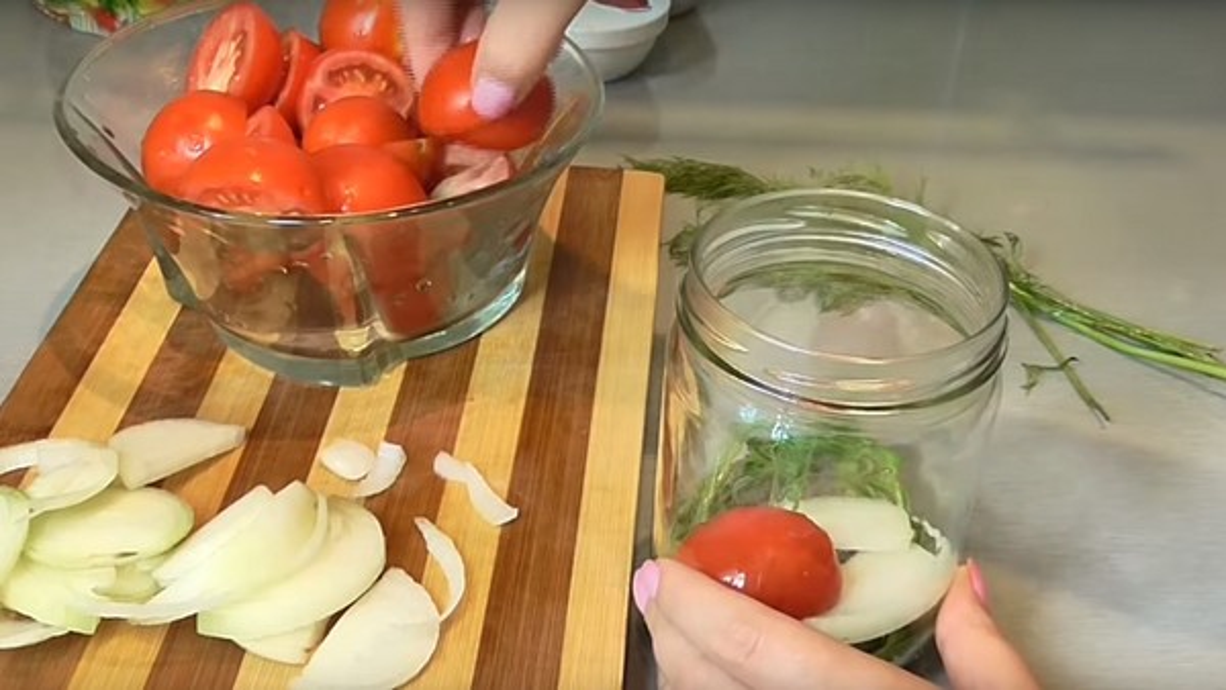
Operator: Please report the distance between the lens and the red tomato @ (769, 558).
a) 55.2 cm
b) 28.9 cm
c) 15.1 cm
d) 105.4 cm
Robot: a
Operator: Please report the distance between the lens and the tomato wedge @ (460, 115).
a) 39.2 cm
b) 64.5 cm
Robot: b
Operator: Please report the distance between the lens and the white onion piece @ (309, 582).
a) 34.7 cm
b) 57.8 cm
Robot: b
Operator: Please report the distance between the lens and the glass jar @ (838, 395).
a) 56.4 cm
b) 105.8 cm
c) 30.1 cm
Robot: a
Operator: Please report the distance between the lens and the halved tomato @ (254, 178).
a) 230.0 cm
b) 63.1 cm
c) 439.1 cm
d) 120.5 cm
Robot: b
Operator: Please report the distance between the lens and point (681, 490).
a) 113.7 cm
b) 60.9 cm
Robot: b
